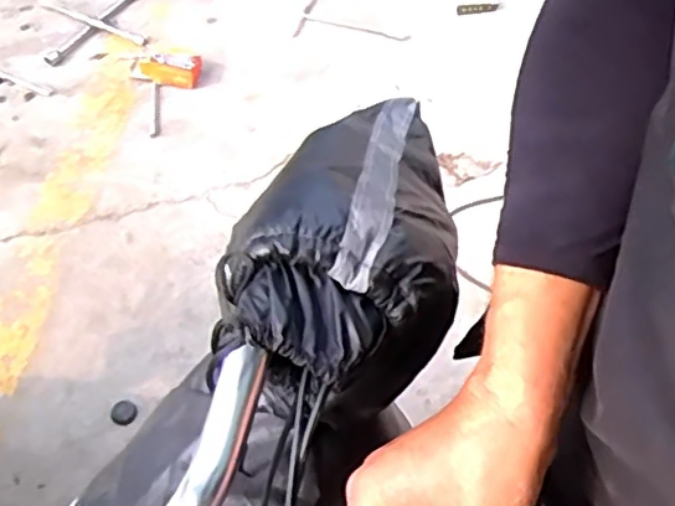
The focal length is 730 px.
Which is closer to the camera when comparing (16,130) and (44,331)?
(44,331)

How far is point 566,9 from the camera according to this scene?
357mm

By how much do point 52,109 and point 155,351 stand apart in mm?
621

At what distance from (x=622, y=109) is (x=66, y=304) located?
3.974ft

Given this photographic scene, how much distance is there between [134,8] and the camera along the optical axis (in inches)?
70.87

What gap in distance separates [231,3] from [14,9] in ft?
1.738

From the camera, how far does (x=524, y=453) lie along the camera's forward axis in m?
0.308

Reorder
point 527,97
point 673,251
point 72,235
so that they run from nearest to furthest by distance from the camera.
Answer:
point 673,251 < point 527,97 < point 72,235

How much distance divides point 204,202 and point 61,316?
0.388 metres

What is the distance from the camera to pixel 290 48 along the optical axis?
72.79 inches

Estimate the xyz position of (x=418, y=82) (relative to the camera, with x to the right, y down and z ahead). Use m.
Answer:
(0.205, -0.430, 1.826)

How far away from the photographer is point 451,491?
0.309 meters

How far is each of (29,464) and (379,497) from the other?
1075mm

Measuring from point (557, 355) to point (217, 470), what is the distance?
0.538 feet

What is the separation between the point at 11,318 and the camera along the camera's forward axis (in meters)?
1.319

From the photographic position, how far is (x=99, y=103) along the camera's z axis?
164.5 centimetres

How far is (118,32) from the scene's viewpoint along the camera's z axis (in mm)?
1758

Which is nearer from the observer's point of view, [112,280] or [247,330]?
[247,330]

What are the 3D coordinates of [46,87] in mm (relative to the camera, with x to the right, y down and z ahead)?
(-653, -372, 1629)

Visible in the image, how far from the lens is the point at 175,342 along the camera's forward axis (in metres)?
1.402

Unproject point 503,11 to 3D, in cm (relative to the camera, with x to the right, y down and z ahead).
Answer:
(44.9, -65.5, 196.7)

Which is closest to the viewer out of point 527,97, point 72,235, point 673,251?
point 673,251

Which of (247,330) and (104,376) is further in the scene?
(104,376)
